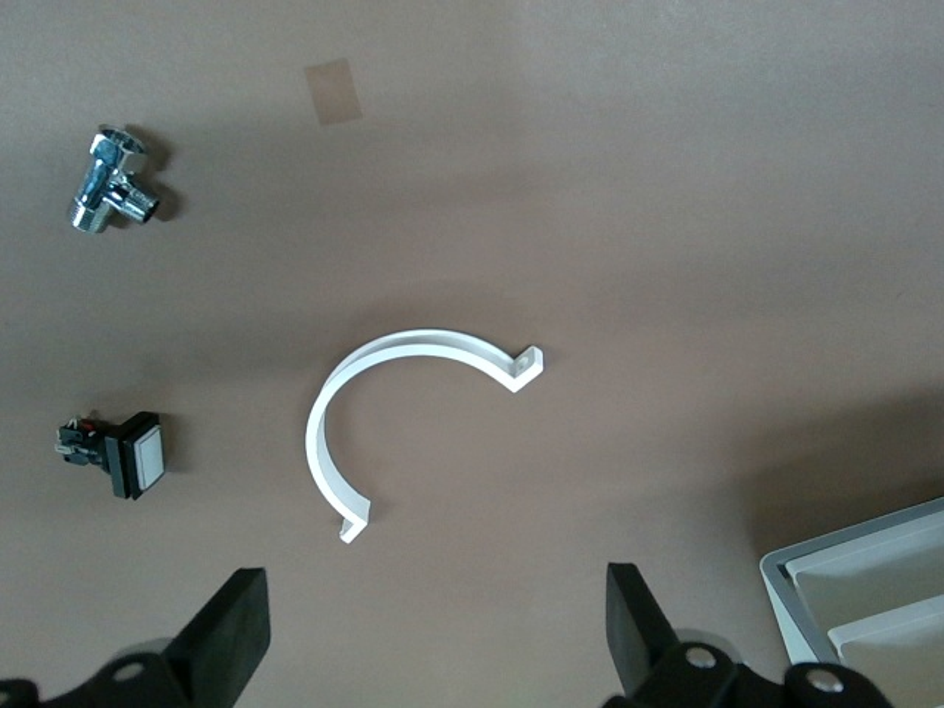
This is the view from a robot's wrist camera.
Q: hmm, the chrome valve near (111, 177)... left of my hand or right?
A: Left
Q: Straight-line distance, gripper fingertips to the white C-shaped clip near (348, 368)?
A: 21.2 centimeters
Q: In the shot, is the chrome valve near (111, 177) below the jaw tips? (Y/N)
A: N
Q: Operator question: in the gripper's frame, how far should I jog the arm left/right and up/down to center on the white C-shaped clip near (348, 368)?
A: Left: 7.0 centimeters and up: 4.0 centimeters
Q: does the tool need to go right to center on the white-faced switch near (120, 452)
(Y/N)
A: N
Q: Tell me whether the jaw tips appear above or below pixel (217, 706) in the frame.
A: Above
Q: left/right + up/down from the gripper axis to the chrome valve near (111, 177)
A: Left: 18.4 centimeters and up: 14.7 centimeters
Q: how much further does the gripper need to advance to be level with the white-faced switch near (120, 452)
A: 19.7 centimeters
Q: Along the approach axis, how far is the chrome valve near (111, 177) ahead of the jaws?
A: 15.0 centimeters
